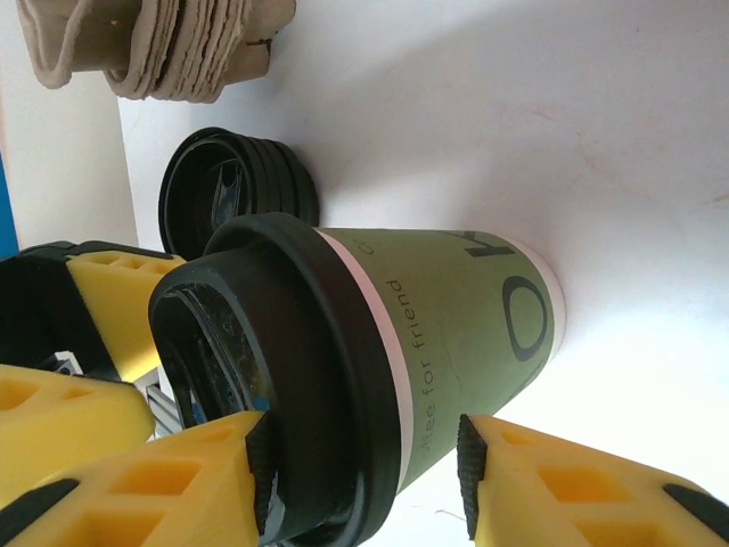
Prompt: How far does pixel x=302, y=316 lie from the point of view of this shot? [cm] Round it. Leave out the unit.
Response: 9

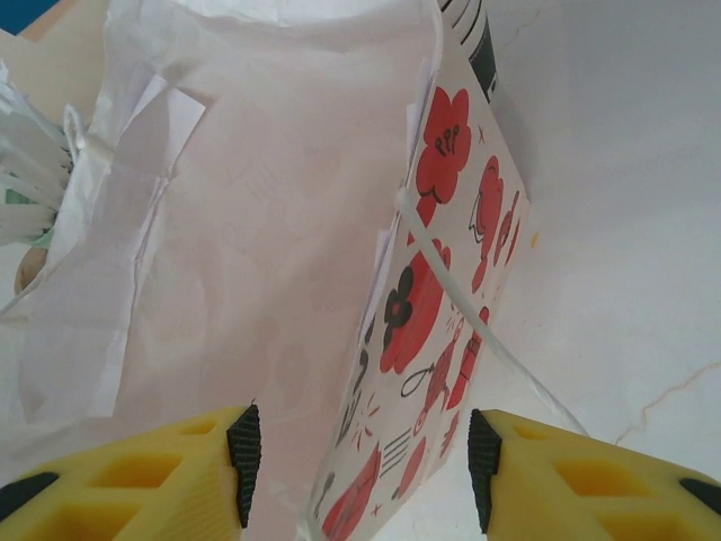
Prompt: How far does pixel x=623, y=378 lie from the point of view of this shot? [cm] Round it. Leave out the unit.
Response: 29

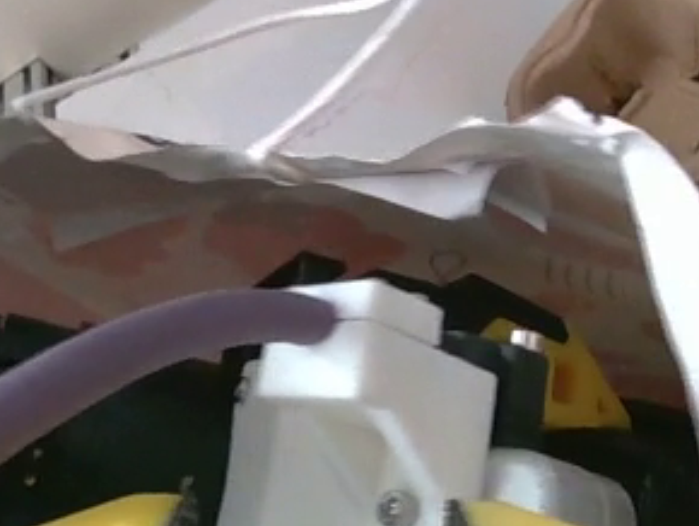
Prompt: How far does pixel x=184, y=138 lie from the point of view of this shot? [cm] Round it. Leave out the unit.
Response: 65

